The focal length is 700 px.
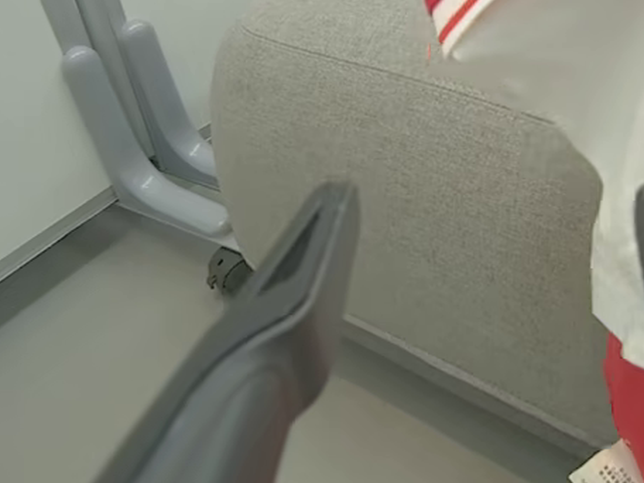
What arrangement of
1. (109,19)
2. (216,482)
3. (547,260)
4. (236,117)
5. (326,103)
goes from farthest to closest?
(109,19) → (236,117) → (326,103) → (547,260) → (216,482)

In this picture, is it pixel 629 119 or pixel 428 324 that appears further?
pixel 428 324

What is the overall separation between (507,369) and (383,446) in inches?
7.27

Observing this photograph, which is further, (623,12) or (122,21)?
(122,21)

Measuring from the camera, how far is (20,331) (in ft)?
2.56

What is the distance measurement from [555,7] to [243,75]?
36.3 centimetres

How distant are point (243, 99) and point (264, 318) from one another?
441mm

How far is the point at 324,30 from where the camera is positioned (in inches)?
18.28

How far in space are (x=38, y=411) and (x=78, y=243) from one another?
0.765ft

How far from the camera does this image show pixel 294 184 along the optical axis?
1.631 ft

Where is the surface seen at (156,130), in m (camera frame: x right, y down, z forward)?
(-0.178, -0.124, 0.811)

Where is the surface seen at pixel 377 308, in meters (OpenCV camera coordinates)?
(0.042, 0.048, 0.515)

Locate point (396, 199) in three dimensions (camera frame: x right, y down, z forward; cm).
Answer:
(4.6, -2.6, 43.4)

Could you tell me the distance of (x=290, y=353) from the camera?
0.269 ft

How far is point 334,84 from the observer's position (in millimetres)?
448

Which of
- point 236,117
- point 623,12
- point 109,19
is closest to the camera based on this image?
point 623,12

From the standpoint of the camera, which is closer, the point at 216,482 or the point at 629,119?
the point at 216,482

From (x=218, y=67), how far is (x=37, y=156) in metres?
0.28

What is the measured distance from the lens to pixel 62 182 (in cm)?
76.9

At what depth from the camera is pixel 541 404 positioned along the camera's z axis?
1.476 feet

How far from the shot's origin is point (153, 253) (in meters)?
0.83

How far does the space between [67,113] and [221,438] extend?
727mm

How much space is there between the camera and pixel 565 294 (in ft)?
1.23
